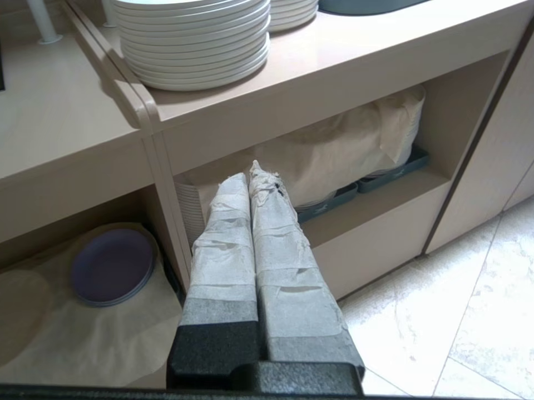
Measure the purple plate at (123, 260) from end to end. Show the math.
Real size ≈ 20.3 cm
Edges: (70, 286), (156, 245)
Size in the image = √((156 − 70)² + (286 − 245)²) = 95 px
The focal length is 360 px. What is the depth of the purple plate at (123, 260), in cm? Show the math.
Depth = focal length × real size ÷ size in the image = 360 × 20.3 ÷ 95 = 76.9 cm
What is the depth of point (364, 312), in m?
1.092
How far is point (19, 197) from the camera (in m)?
0.450
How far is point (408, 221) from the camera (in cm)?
103.1
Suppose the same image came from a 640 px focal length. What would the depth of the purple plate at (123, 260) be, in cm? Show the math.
Depth = focal length × real size ÷ size in the image = 640 × 20.3 ÷ 95 = 136.8 cm
